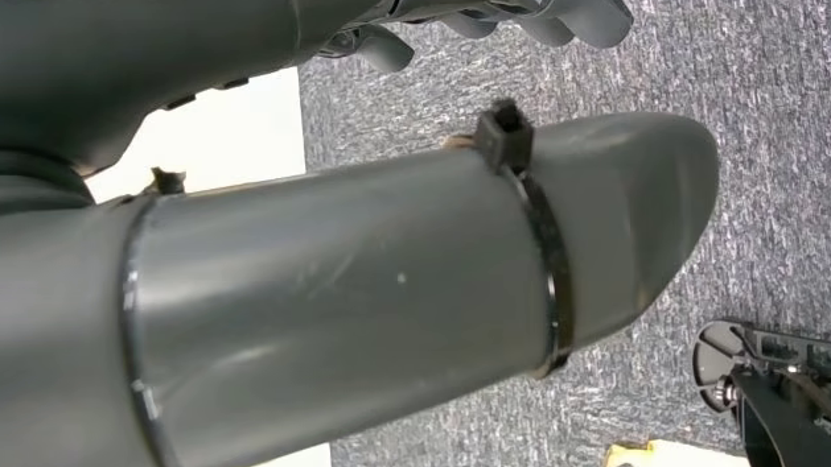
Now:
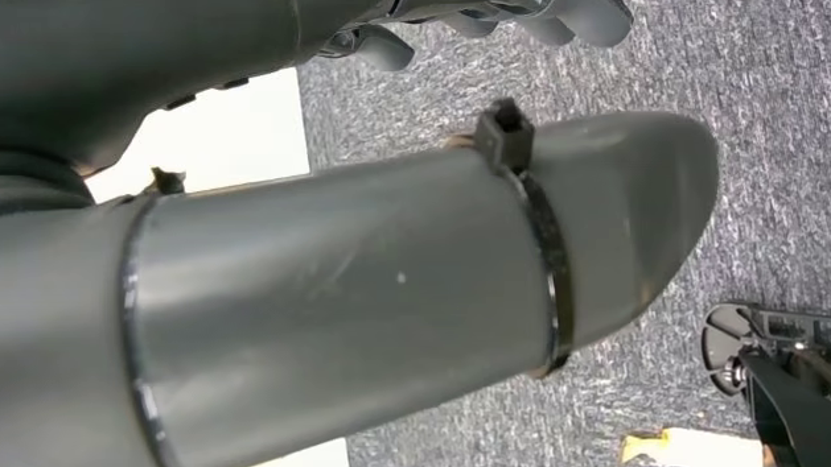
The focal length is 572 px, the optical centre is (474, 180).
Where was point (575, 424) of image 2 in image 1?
[561, 429]
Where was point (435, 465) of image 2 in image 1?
[417, 461]
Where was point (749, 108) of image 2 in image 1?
[755, 127]
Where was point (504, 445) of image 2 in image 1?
[487, 445]
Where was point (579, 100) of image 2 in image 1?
[583, 107]
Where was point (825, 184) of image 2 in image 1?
[826, 208]
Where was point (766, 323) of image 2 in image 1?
[760, 343]
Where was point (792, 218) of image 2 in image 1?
[791, 239]
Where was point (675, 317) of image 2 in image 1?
[668, 330]
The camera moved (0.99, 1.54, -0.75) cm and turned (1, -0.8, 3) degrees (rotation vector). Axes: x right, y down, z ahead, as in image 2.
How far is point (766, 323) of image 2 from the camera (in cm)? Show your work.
Same point in image 1: (760, 343)
Lens distortion: small
Corrected for the turn = (760, 343) rotated by (-1, 0.8, -3) degrees = (780, 339)
Shift in y = 339 - 323 = 16 px
Pixels from centre = 339 - 180 = 159 px
Depth = (focal length * move down - pixels from centre * move ahead) / shift = (572 * 1.54 - 159 * (-0.75)) / 16 = (880.88 - (-119.25)) / 16 = 1000.13 / 16 = 62.5 cm
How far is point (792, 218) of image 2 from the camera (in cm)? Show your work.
Same point in image 1: (791, 239)
Lens distortion: small
Corrected for the turn = (791, 239) rotated by (-1, 0.8, -3) degrees = (805, 233)
Shift in y = 233 - 218 = 15 px
Pixels from centre = 233 - 180 = 53 px
Depth = (focal length * move down - pixels from centre * move ahead) / shift = (572 * 1.54 - 53 * (-0.75)) / 15 = (880.88 - (-39.75)) / 15 = 920.63 / 15 = 61.4 cm
